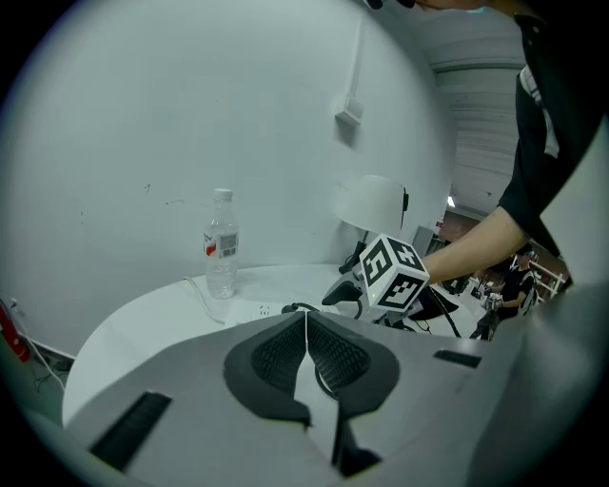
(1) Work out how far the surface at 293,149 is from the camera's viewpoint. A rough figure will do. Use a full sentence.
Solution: The surface at 293,149 is at a depth of 15 inches.
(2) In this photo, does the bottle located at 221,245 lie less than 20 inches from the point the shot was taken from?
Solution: Yes
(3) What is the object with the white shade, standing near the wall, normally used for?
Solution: Providing light.
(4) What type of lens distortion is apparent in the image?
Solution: Wide-angle fisheye distortion with dark corners.
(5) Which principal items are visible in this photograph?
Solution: A plastic bottle, a lamp with a white shade, a cube with black-and-white markers, a white table, black gripper fingers and a person's arm are visible.
